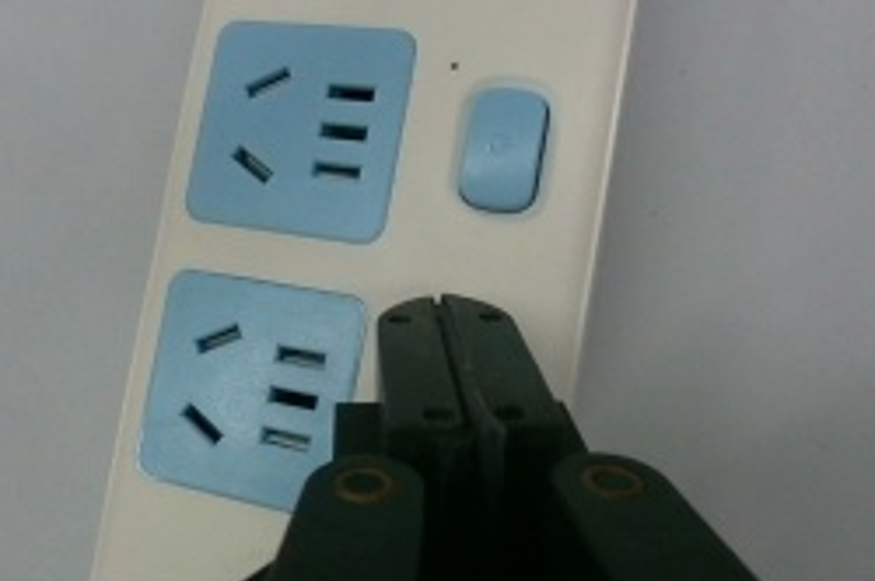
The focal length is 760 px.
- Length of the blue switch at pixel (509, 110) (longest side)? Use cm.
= 1.9
